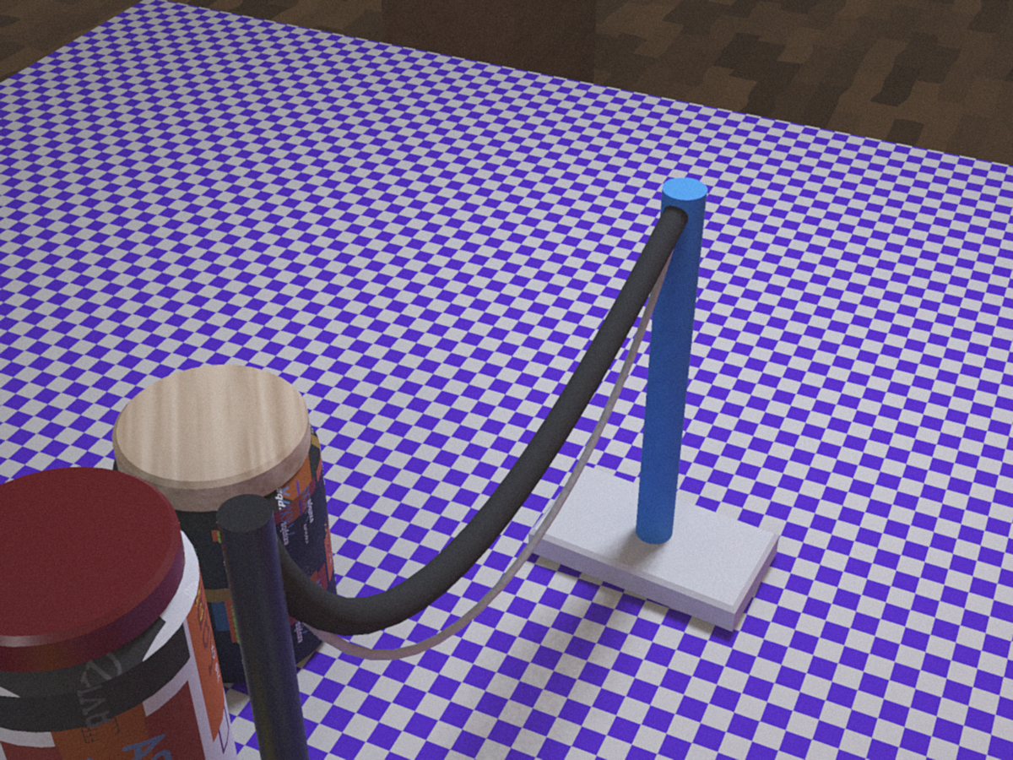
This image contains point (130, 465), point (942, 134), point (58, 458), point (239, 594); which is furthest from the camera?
point (942, 134)

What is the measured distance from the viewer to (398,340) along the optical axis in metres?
0.745

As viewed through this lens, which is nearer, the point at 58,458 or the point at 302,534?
the point at 302,534

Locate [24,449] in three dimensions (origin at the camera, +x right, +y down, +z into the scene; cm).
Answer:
(-24.0, 3.5, 67.3)

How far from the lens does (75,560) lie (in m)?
0.404

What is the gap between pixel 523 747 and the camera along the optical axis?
53.0 centimetres

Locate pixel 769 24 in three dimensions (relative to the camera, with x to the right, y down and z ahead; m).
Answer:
(0.553, -0.747, 2.838)

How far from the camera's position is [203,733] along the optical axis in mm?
441

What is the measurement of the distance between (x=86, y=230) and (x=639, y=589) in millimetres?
444

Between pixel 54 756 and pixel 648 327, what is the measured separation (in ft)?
1.426

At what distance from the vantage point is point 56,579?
39.7 centimetres

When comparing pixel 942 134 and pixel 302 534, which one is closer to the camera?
pixel 302 534

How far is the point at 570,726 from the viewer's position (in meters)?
0.538

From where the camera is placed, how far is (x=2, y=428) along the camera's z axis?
0.686m

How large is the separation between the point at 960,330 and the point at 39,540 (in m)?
0.527

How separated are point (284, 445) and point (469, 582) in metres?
0.135

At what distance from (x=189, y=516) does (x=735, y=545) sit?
24.1cm

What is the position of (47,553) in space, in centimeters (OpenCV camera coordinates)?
(-13.8, 5.2, 40.6)

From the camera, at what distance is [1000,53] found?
272.2cm

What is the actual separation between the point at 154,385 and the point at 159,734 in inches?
6.27

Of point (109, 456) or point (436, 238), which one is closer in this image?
point (109, 456)

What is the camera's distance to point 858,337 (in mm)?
746

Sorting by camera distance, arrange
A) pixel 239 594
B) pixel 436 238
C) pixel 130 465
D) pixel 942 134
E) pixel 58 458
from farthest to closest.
pixel 942 134 > pixel 436 238 > pixel 58 458 > pixel 130 465 > pixel 239 594
